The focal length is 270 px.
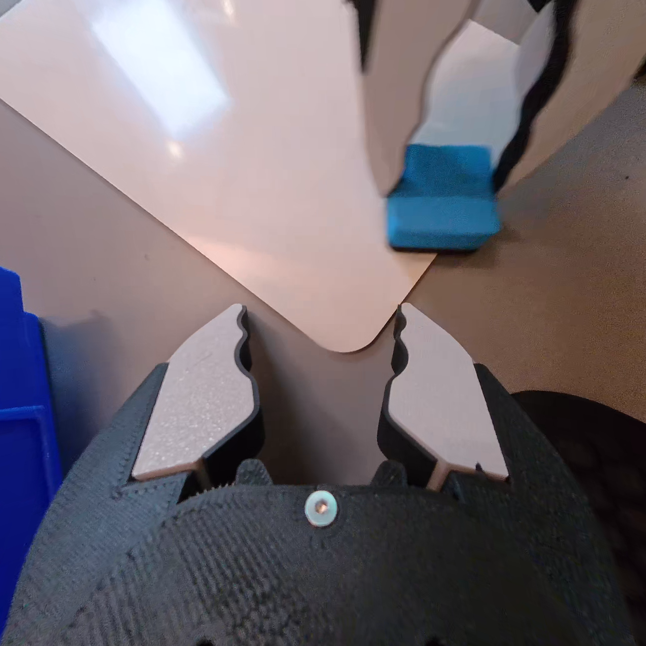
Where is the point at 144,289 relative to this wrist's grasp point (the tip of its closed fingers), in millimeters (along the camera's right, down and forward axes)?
(-97, -9, 3)

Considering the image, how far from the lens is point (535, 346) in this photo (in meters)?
0.141

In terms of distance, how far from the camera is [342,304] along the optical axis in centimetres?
14.5

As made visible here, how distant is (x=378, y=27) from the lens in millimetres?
83

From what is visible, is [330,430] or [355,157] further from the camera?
[355,157]

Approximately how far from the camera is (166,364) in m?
0.088

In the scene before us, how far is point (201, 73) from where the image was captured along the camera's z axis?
17.4 centimetres

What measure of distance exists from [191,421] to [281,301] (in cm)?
8.5

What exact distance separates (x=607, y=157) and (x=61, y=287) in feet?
1.056

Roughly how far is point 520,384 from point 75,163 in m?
0.280

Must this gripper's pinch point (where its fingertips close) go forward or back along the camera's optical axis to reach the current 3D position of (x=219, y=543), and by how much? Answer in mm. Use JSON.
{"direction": "back", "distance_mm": 99}

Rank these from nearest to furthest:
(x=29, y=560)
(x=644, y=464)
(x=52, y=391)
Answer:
(x=29, y=560) → (x=644, y=464) → (x=52, y=391)

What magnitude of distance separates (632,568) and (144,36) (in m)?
0.380

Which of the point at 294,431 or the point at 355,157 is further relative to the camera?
the point at 355,157

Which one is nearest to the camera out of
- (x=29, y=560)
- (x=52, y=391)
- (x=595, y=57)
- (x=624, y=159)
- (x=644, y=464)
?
(x=29, y=560)

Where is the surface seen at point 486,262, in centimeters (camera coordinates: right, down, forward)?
(9.0, -3.3, 15.0)

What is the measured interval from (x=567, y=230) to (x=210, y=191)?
205 mm

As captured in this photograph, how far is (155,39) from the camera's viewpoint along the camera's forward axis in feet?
0.588

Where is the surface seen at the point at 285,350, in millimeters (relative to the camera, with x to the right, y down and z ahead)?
(-20, 14, 141)

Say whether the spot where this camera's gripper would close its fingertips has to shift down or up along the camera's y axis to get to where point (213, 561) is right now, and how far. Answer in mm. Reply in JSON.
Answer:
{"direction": "down", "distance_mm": 47}

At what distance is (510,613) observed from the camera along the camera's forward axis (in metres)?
0.039

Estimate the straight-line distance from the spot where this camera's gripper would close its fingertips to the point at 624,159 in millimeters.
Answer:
200

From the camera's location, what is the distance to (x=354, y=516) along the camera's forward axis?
0.160ft

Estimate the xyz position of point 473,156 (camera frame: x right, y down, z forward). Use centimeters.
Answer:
(7.5, -8.3, 13.5)

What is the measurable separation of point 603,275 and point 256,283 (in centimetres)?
18.9

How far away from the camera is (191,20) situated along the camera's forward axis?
0.597 ft

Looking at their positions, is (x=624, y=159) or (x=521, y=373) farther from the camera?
(x=624, y=159)
